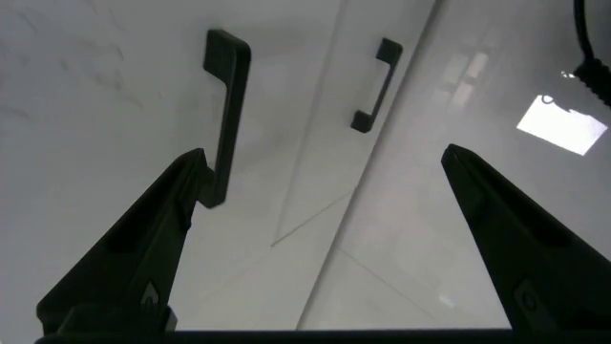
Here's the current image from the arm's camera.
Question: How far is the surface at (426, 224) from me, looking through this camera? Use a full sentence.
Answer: The surface at (426, 224) has a depth from the camera of 56.0 centimeters.

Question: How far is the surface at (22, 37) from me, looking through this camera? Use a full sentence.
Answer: The surface at (22, 37) has a depth from the camera of 10.6 centimeters.

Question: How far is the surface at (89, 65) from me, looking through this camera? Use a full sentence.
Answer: The surface at (89, 65) has a depth from the camera of 12.3 centimeters.

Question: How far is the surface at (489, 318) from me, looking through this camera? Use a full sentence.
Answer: The surface at (489, 318) has a depth from the camera of 53.9 centimeters.

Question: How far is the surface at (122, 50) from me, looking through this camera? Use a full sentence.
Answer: The surface at (122, 50) has a depth from the camera of 12.9 centimeters.

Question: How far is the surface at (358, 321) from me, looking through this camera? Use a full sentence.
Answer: The surface at (358, 321) has a depth from the camera of 73.1 centimeters.

